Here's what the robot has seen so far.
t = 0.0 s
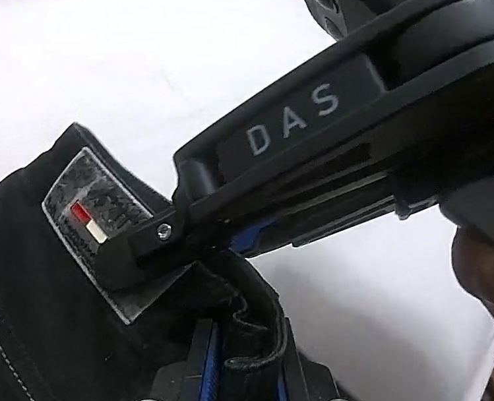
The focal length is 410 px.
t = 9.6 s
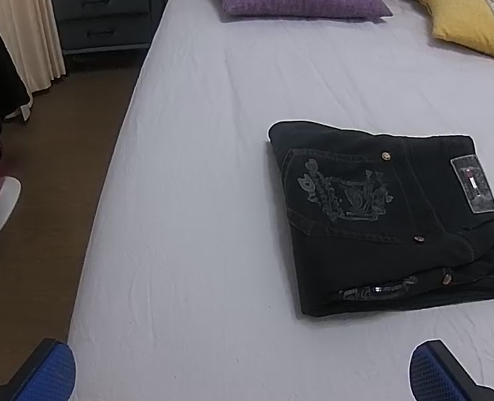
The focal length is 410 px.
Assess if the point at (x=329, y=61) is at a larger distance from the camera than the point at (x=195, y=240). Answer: Yes.
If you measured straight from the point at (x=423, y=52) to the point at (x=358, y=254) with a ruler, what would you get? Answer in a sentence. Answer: From the point at (x=423, y=52) to the point at (x=358, y=254) it is 68.3 cm.
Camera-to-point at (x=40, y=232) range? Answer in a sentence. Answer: The z-distance from the camera to the point at (x=40, y=232) is 109.2 cm.
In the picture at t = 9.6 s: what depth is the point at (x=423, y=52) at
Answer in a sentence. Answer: Judging by eye, the point at (x=423, y=52) is 82.3 cm from the camera.
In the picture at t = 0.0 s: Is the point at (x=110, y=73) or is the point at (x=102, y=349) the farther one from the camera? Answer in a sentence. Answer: Of the point at (x=110, y=73) and the point at (x=102, y=349), the more remote from the camera is the point at (x=110, y=73).
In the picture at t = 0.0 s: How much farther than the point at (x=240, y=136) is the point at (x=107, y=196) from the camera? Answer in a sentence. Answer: Behind the point at (x=240, y=136), at a greater camera distance, sits the point at (x=107, y=196), by 3.3 cm.
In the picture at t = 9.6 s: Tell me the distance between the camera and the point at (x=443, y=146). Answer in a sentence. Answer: The point at (x=443, y=146) has a depth from the camera of 46.1 cm.
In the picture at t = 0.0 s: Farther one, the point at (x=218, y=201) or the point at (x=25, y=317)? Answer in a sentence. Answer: Comparing how far the point at (x=218, y=201) and the point at (x=25, y=317) are from the camera, the farther is the point at (x=25, y=317).
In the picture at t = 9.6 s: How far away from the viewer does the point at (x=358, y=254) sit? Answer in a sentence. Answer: Seen from the camera, the point at (x=358, y=254) lies at a depth of 34.3 cm.
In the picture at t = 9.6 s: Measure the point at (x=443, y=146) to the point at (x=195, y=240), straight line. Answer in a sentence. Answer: From the point at (x=443, y=146) to the point at (x=195, y=240) it is 31.8 cm.
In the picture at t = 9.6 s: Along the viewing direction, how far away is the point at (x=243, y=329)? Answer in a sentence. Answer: The distance from the camera to the point at (x=243, y=329) is 32.2 cm.
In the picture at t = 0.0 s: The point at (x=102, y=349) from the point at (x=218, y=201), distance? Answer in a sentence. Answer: The real-world distance between the point at (x=102, y=349) and the point at (x=218, y=201) is approximately 7.2 cm.
